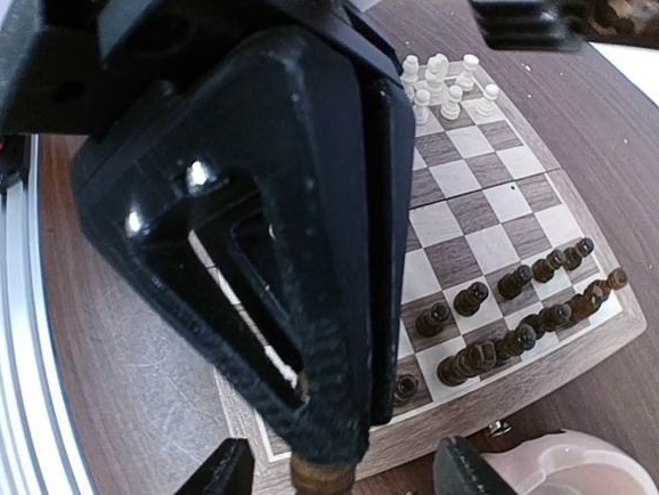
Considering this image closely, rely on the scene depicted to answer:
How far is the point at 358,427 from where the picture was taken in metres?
0.069

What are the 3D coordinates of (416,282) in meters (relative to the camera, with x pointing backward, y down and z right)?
(-0.228, 0.021, 0.052)

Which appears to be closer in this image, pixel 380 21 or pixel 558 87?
pixel 558 87

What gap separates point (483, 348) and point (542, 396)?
0.272 feet

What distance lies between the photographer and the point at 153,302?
2.97 inches

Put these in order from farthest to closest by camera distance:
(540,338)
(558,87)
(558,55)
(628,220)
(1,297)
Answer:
(558,55), (558,87), (628,220), (1,297), (540,338)

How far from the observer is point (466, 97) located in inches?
11.96

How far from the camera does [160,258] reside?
0.075 meters

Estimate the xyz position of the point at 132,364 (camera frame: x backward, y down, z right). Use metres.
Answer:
(-0.227, 0.077, -0.131)

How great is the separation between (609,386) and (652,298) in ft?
0.313

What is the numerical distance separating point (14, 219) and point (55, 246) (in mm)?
74

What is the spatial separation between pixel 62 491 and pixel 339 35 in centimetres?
29.9

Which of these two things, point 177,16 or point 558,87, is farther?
point 558,87

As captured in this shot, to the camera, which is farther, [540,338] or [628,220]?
[628,220]

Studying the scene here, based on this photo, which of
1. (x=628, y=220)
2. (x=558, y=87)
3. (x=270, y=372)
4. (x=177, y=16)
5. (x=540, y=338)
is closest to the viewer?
(x=177, y=16)

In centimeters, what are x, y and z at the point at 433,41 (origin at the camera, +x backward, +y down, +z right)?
(-38.3, -23.2, 11.6)

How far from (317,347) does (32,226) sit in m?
0.340

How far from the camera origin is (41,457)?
0.628 feet

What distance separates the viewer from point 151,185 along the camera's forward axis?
0.206 ft

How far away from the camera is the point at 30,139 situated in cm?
32.2

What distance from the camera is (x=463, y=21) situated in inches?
16.15

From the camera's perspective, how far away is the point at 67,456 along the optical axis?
0.638ft

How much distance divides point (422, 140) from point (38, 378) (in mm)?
340
